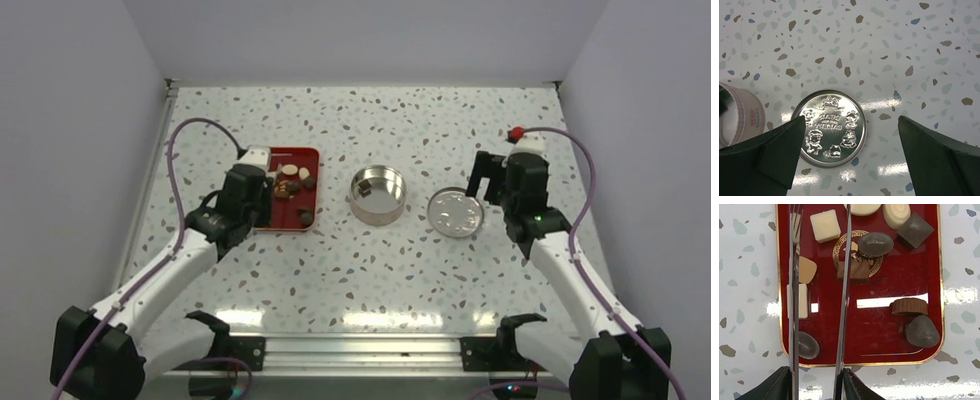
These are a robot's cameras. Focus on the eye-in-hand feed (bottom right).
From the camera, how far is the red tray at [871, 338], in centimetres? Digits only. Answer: 25.0
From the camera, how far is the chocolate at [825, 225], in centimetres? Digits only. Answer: 23.6
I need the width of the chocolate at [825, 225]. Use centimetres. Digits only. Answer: 2.7
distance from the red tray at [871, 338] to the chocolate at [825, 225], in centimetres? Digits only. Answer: 12.8
